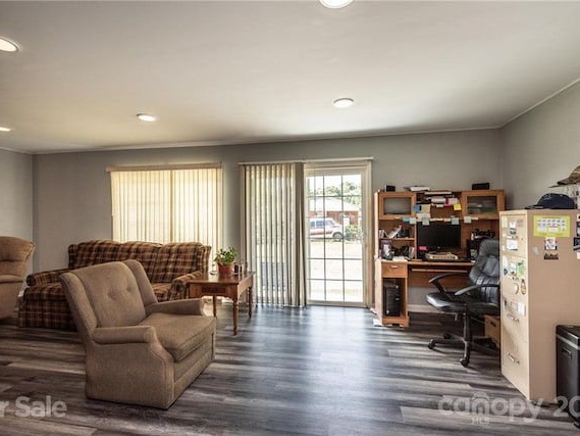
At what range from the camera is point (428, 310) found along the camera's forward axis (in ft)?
13.2

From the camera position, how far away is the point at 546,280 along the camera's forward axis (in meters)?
2.06

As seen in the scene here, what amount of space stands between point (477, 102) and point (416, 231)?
1620mm

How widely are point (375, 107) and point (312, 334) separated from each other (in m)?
2.62

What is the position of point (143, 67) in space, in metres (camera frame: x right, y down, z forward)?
(-1.14, -1.16, 2.21)

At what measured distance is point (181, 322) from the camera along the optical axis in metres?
2.39

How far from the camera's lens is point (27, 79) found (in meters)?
2.37

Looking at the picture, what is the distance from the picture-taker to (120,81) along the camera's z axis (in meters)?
2.42

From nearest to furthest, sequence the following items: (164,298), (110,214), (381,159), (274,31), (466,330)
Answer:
1. (274,31)
2. (466,330)
3. (164,298)
4. (381,159)
5. (110,214)

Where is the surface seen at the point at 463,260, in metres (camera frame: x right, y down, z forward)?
(2.20, 0.54, 3.62)

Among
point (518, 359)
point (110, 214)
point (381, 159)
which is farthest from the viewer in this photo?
point (110, 214)

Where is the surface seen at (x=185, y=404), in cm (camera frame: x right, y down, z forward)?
(-76, 135, 206)

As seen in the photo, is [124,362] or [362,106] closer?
[124,362]

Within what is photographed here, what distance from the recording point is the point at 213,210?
14.8 feet

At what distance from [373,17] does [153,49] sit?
1460 mm

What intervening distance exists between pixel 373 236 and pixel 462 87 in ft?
7.05

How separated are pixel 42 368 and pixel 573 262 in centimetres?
444

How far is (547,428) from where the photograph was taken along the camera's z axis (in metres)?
1.82

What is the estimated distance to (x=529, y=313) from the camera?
2.08m

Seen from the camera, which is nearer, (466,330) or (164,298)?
(466,330)

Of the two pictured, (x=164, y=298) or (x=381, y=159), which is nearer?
(x=164, y=298)

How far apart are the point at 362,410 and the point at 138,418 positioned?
1533 mm

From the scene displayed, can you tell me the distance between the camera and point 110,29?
1.74m
